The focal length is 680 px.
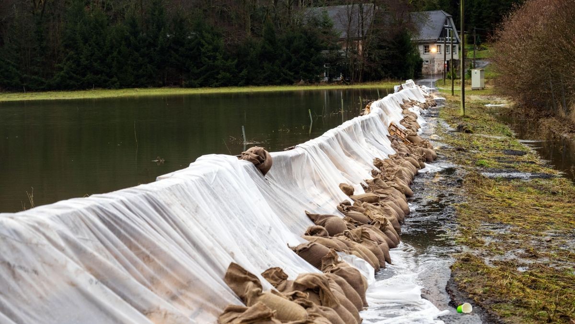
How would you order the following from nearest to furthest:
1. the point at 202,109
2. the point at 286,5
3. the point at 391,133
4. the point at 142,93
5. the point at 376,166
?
the point at 376,166, the point at 391,133, the point at 202,109, the point at 142,93, the point at 286,5

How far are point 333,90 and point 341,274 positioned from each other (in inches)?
1775

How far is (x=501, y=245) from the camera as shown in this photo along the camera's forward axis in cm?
759

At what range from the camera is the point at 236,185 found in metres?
6.23

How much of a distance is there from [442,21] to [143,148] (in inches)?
2361

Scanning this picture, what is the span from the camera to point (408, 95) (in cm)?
2897

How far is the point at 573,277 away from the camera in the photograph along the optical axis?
20.6 ft

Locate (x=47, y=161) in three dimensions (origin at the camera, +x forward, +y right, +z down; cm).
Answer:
(1655, -588, -2)

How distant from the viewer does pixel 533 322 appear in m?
5.21

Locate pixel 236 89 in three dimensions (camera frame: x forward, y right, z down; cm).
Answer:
(5266, -394, -567)

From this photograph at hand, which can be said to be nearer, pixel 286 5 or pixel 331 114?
pixel 331 114

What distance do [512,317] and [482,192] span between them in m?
5.70

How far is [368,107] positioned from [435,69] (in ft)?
180

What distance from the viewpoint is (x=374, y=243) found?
7051 millimetres

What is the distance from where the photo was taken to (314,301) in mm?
4930

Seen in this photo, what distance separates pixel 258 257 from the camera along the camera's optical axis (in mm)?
5602

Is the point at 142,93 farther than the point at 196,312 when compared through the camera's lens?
Yes

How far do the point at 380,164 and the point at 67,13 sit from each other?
49.0 m

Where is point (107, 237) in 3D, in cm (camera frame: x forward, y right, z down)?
(412, -110, 46)

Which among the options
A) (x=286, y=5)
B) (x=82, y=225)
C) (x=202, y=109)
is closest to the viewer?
(x=82, y=225)

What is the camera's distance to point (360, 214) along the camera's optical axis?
8.13 metres

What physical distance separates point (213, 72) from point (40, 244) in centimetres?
5134

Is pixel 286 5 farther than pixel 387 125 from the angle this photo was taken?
Yes
